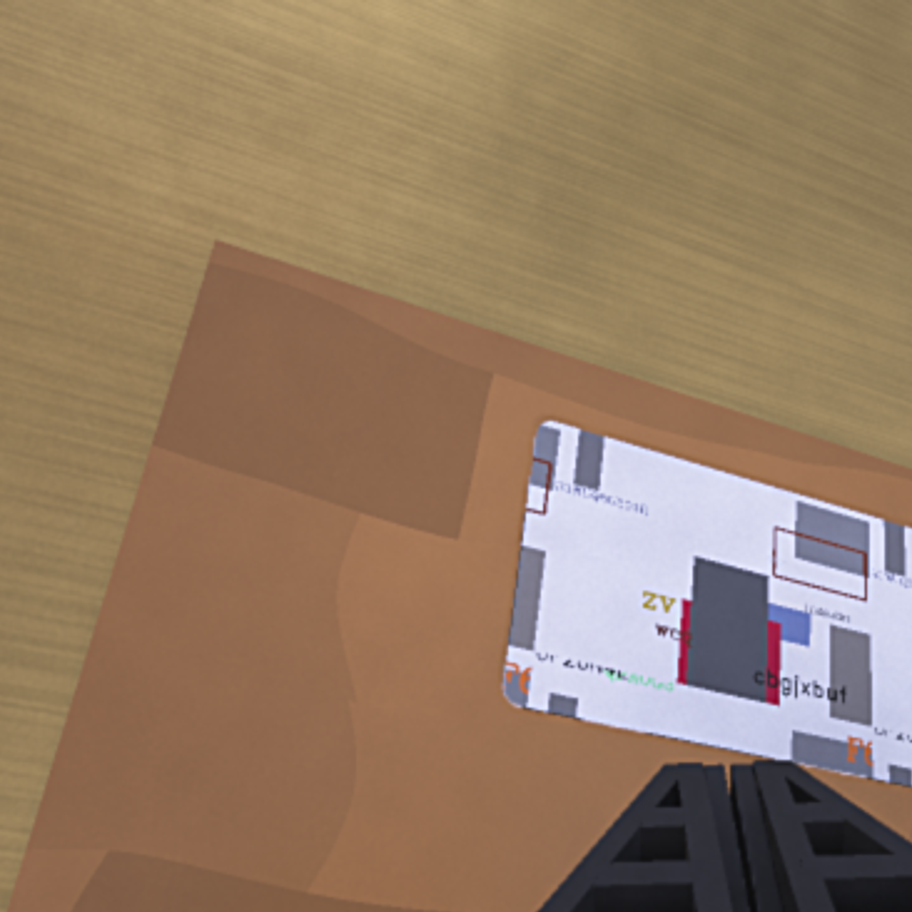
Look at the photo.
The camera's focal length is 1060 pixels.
In image space, the end effector points at point (150, 260) after moving up.
In image space, the end effector points at point (85, 83) after moving up.
In the left-right direction, point (85, 83) is displaced from the claw by 10.1 cm to the left.
The card lies roughly 8.0 cm from the fingertips.
To be in line with point (150, 260), the fingertips should slide 8.8 cm to the left.
